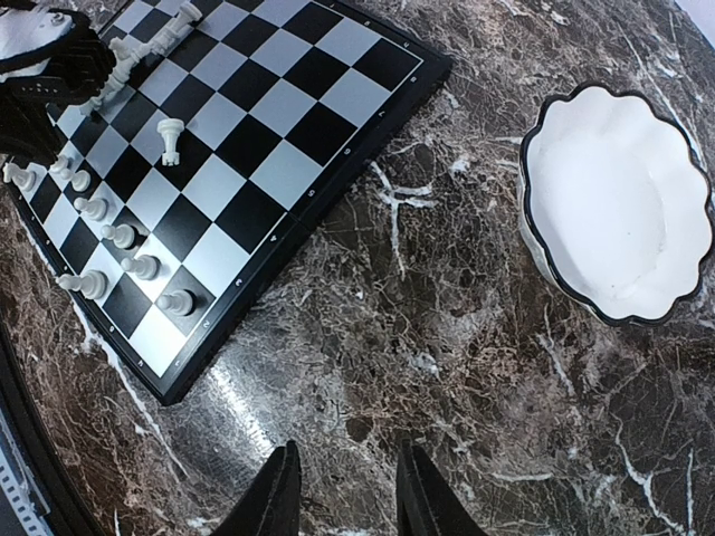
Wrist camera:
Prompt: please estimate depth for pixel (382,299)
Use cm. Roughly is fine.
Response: 22 cm

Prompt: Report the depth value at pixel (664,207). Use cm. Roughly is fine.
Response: 19 cm

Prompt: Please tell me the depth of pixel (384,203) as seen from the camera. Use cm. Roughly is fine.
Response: 22 cm

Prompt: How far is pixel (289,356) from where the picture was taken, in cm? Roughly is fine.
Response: 22 cm

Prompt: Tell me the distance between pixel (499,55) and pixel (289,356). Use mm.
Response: 247 mm

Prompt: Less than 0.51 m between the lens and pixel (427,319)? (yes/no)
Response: yes

